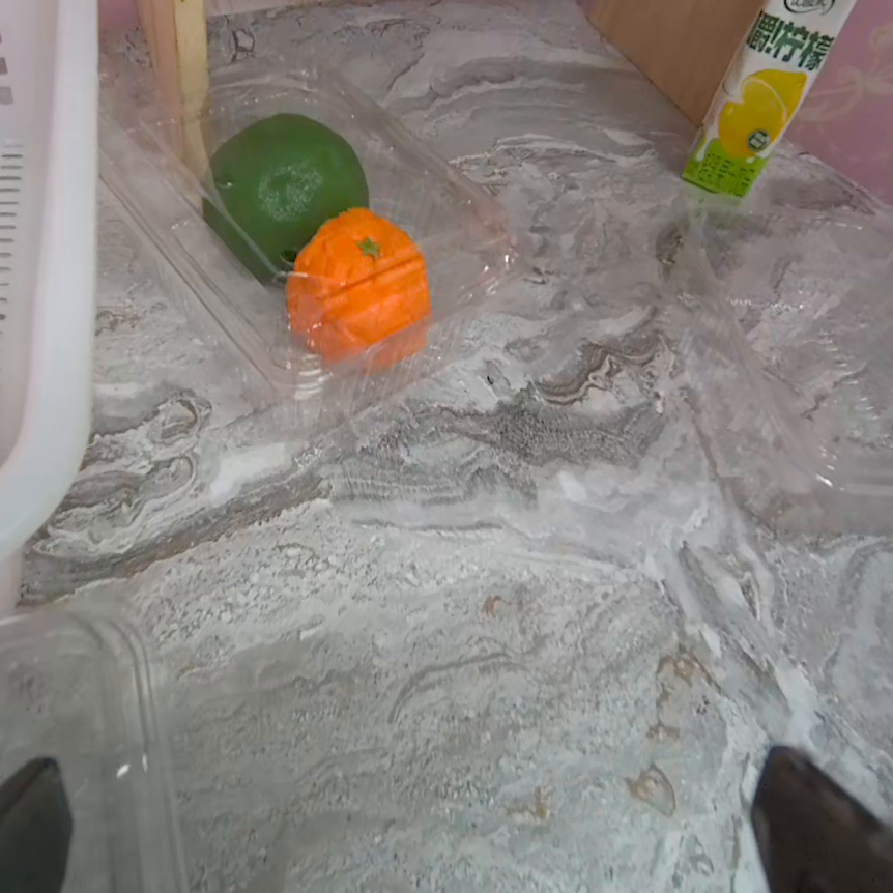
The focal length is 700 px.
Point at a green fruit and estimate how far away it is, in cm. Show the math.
Pixel: (288, 174)
Edges: (220, 237), (341, 136)
Apparent span = √((341 - 220)² + (237 - 136)²) = 158 px
Actual span ≈ 6.9 cm
Depth = focal length · actual span / apparent span = 700 · 6.9 / 158 = 30.6 cm
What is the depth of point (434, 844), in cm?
20.7
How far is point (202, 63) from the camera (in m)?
0.340
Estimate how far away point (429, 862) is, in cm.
20.4
